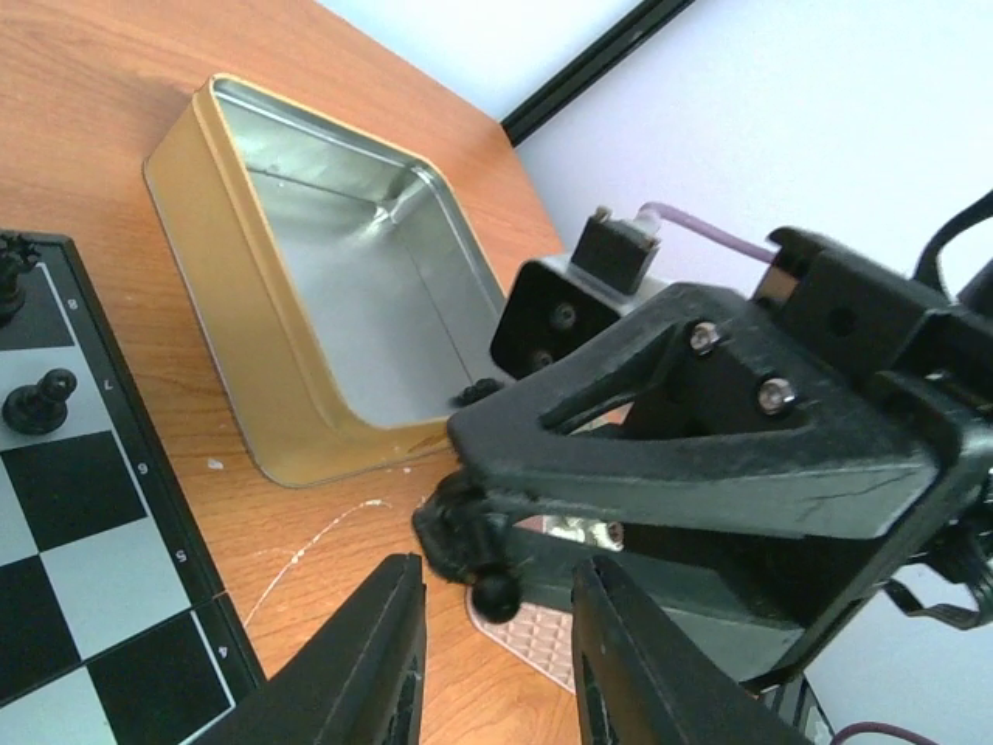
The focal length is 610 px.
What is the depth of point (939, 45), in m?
0.61
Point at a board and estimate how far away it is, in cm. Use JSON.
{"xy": [126, 647], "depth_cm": 17.0}
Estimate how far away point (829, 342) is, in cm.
12.8
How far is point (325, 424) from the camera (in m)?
0.23
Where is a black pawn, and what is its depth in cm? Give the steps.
Pixel: (36, 410)
Edges: (32, 385), (56, 429)
Span in pixels = √((56 - 32)² + (429 - 385)²) = 50 px
Actual span ≈ 1.4 cm
Distance from the camera = focal length · actual span / span in pixels = 610 · 1.4 / 50 = 17.1 cm
